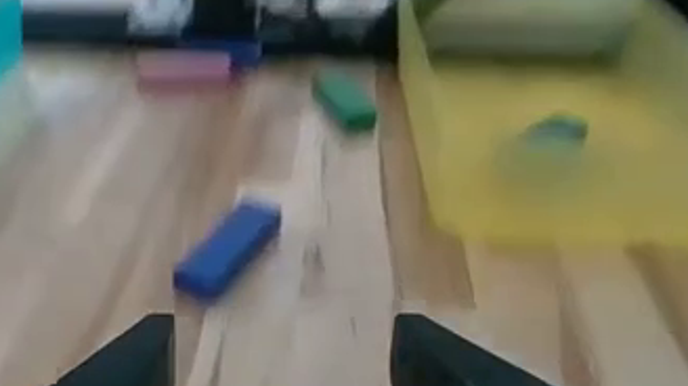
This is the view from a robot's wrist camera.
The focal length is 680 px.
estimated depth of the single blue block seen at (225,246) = 348 mm.
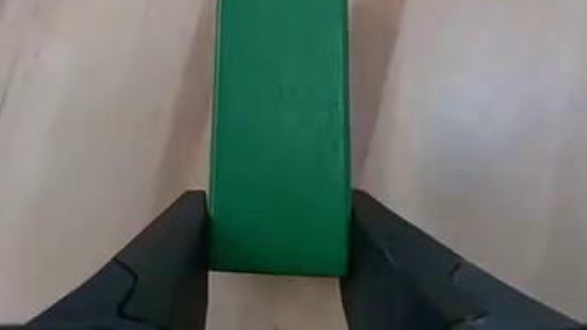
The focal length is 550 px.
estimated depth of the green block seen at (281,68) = 91 mm.
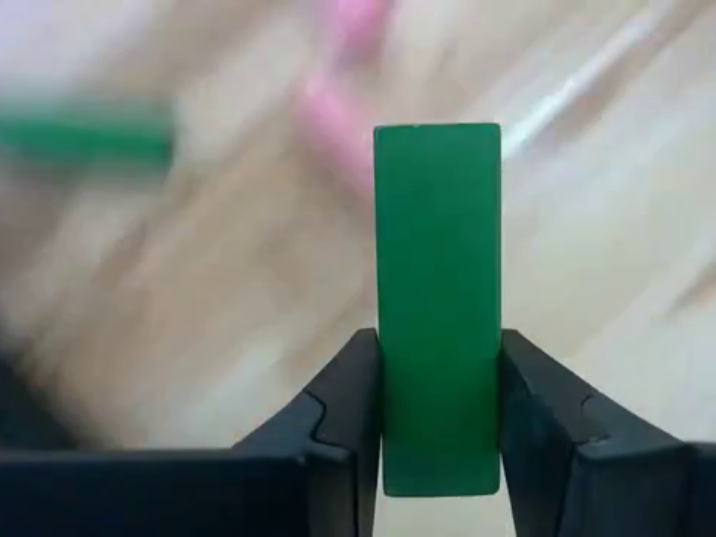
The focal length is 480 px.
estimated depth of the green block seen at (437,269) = 86 mm.
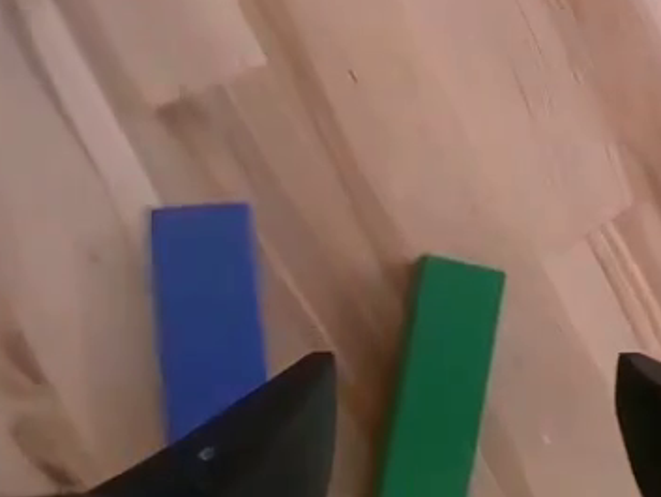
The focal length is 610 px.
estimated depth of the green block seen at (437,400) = 155 mm.
